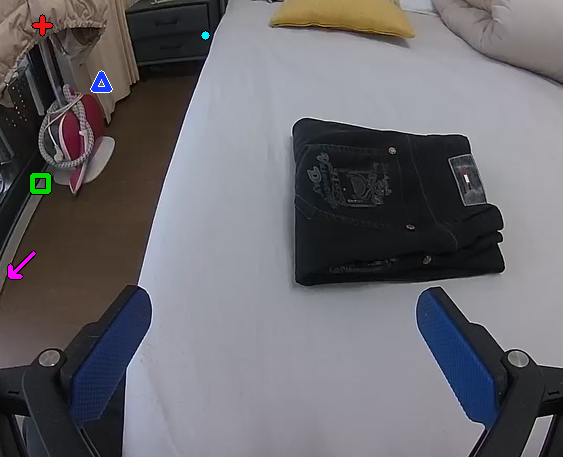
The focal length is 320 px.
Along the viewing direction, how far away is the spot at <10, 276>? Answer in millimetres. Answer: 827 millimeters.
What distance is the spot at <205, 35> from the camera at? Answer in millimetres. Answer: 1421 millimeters.
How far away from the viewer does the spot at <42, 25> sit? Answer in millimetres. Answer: 692 millimeters.
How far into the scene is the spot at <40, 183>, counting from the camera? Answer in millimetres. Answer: 1078 millimeters.
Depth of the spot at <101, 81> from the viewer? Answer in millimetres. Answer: 1261 millimeters.
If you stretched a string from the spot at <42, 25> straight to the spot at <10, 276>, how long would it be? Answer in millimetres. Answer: 849 millimeters.
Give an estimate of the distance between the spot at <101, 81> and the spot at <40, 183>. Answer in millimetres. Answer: 560 millimeters.
